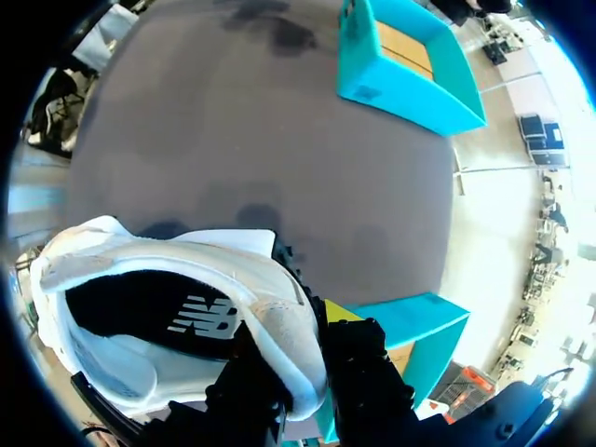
the surface at [418, 357] distance from viewpoint - 40.7 cm.
which nearer the surface at [209, 171] vs the surface at [393, 273] - The surface at [209, 171].
measured depth of the surface at [407, 129] - 34.9 cm.
farther item, the surface at [409, 82] vs the surface at [316, 104] - The surface at [316, 104].
the surface at [264, 213] observed depth - 30.3 cm.
